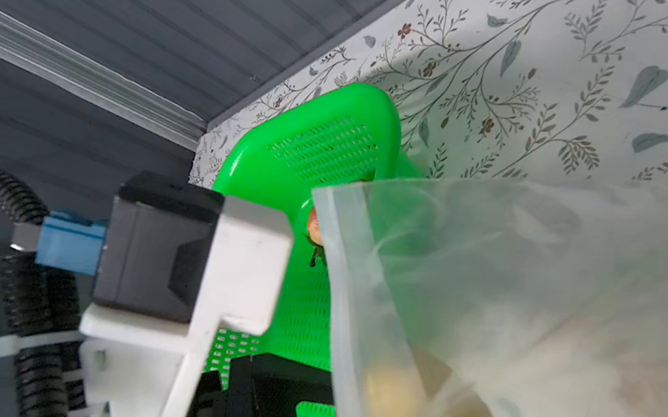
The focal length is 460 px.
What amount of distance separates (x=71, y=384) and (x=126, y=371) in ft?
0.050

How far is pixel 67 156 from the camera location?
0.788 metres

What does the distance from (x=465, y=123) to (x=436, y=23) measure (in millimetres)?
129

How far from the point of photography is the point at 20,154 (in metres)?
0.746

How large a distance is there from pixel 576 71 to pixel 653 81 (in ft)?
0.184

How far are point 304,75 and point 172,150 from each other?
0.368 meters

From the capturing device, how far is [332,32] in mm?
661

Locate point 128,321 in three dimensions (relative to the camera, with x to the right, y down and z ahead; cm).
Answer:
(-5.0, 2.7, 11.8)

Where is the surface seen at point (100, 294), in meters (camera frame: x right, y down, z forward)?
(-0.056, 0.020, 0.117)

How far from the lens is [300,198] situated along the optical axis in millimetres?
527

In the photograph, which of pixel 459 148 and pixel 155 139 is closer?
pixel 459 148

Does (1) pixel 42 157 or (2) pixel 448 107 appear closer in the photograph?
(2) pixel 448 107

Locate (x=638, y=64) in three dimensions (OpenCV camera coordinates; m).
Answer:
(0.205, -0.090, 0.300)

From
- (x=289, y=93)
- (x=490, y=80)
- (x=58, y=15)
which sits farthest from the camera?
(x=58, y=15)

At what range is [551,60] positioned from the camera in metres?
0.354

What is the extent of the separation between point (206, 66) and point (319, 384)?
26.82 inches

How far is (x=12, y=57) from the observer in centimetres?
75.3

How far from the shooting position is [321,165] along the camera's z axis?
47.6cm

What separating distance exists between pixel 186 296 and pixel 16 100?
0.795m

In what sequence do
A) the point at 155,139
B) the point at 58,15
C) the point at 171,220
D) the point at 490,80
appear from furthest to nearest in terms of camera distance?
the point at 155,139 → the point at 58,15 → the point at 490,80 → the point at 171,220

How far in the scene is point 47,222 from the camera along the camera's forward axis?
0.130m

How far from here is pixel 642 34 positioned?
0.304 m

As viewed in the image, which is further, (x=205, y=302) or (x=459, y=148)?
(x=459, y=148)
